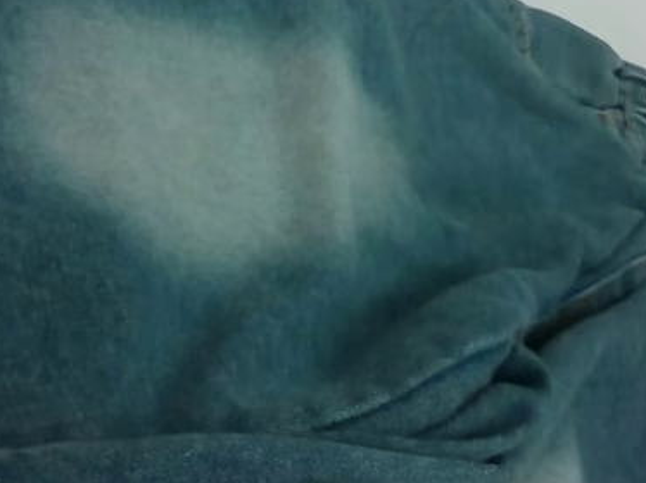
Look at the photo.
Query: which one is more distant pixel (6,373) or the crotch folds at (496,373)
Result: The crotch folds at (496,373)
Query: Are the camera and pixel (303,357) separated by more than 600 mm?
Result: Nope
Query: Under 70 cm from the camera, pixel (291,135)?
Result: Yep
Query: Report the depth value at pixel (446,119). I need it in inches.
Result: Approximately 17.5 in
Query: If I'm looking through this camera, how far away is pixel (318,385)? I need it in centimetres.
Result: Approximately 30.5 cm
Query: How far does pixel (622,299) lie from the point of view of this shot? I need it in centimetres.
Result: Approximately 44.1 cm
